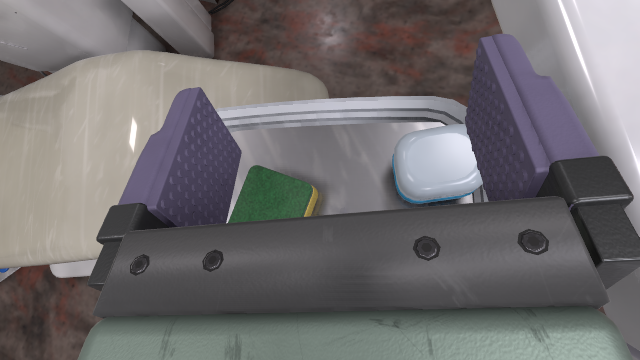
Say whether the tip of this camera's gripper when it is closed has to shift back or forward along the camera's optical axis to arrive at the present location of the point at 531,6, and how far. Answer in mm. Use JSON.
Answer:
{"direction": "forward", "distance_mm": 67}

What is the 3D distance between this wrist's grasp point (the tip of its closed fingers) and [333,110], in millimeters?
210

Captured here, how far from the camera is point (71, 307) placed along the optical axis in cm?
116.6

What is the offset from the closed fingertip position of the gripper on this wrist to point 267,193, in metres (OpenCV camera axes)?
(-0.055, 0.041, 0.178)

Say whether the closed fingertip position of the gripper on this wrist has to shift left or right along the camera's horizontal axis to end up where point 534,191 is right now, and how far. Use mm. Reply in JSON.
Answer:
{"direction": "right", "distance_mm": 44}

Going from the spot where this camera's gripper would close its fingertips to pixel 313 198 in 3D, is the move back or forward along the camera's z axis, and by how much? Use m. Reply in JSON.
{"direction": "forward", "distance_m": 0.184}

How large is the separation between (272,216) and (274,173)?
0.129ft

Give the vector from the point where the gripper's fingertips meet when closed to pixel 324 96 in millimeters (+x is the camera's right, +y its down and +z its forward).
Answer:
(3, -156, 613)

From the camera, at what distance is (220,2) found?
1.272 meters

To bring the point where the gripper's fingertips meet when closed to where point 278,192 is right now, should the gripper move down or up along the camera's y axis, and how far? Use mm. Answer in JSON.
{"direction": "down", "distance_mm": 40}

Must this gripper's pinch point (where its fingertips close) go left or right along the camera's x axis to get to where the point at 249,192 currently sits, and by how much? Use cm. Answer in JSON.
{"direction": "left", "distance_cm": 7.2}

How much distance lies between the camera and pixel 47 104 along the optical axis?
723 millimetres

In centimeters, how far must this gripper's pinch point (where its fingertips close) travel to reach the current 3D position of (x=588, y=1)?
15.6

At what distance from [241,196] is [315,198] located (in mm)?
69

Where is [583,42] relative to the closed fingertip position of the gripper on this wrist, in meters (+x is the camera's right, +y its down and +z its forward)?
(0.132, -0.044, 0.049)

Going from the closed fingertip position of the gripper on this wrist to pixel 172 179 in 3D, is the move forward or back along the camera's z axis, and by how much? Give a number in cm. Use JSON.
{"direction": "back", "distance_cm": 2.8}

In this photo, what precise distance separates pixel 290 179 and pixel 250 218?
51 mm

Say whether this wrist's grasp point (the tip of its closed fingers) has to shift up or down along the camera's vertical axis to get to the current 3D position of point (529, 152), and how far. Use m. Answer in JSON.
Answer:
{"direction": "down", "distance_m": 0.022}

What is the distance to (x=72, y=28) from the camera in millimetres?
862

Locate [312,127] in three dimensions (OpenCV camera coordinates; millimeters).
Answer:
(-8, -54, 343)
